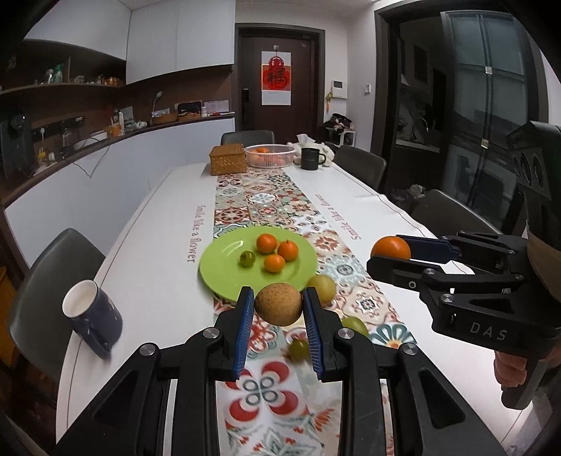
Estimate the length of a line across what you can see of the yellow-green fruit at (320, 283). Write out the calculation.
True size: about 4.5 cm
Endpoints: (315, 275), (332, 299)
Apparent size = sqrt((332 - 315)^2 + (299 - 275)^2) = 29 px
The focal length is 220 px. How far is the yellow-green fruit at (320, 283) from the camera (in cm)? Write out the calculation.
Distance = focal length * true size / apparent size = 220 * 4.5 / 29 = 34.1 cm
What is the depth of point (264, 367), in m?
0.246
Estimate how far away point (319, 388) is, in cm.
21.8
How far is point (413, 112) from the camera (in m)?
2.098
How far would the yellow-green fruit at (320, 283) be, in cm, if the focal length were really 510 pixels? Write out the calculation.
Distance = focal length * true size / apparent size = 510 * 4.5 / 29 = 79.1 cm
